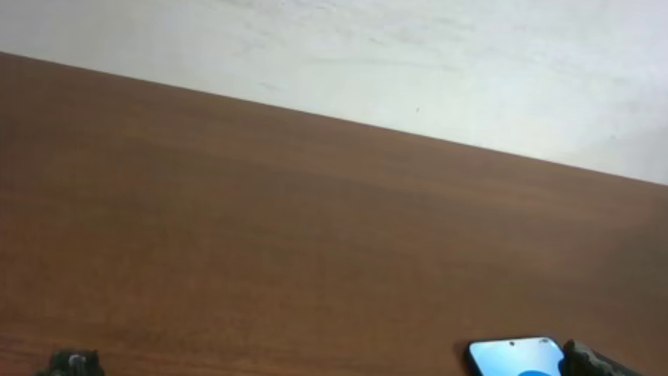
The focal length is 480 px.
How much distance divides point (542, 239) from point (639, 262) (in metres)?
0.103

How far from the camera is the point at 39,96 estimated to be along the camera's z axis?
1.681 feet

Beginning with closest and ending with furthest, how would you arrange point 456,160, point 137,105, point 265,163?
1. point 265,163
2. point 137,105
3. point 456,160

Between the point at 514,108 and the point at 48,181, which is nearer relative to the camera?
the point at 48,181

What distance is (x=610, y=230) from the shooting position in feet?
1.723

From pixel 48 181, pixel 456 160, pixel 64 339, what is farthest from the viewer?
pixel 456 160

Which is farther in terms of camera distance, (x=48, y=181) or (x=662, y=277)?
(x=662, y=277)

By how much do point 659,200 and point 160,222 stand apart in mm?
611

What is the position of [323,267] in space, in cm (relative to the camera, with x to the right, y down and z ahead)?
(-0.8, 6.2, 37.7)

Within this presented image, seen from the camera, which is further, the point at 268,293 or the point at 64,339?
the point at 268,293

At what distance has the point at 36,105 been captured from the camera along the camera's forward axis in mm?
496

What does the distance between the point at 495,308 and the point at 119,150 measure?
367 mm

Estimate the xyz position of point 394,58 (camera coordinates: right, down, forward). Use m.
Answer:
(0.074, -0.157, 0.588)

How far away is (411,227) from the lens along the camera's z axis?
45.0 centimetres

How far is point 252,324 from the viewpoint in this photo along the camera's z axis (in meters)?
0.314

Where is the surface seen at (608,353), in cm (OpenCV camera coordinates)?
(21.0, 12.6, 35.9)

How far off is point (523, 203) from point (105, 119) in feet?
1.508

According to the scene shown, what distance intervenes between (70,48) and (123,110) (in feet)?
0.461

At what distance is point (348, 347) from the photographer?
0.315 m

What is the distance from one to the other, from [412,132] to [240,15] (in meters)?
0.257

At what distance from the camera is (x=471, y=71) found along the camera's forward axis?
59.3 cm

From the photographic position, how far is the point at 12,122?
46.2cm

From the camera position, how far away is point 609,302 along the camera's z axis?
0.412 metres
